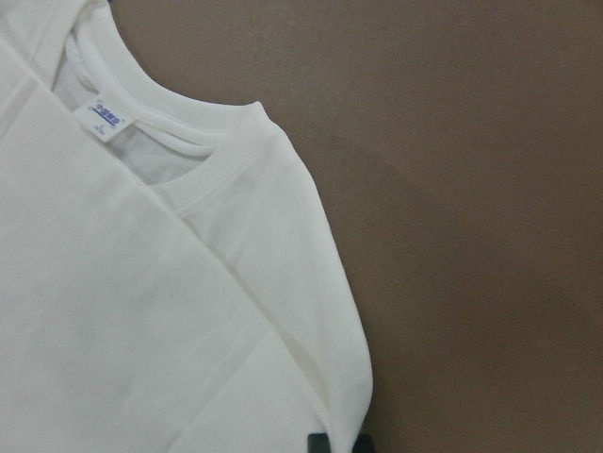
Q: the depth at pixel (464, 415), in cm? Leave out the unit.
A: 22.0
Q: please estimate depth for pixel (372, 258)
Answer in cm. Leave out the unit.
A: 24.4
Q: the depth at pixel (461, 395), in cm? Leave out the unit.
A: 22.2
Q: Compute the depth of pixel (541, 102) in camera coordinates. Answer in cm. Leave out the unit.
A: 25.2
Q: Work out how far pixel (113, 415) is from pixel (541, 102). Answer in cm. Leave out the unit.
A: 29.7
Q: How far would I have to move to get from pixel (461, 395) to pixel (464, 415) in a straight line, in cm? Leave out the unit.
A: 0.9
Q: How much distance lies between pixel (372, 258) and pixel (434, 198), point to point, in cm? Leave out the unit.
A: 4.9
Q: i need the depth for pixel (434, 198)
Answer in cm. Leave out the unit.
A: 24.7
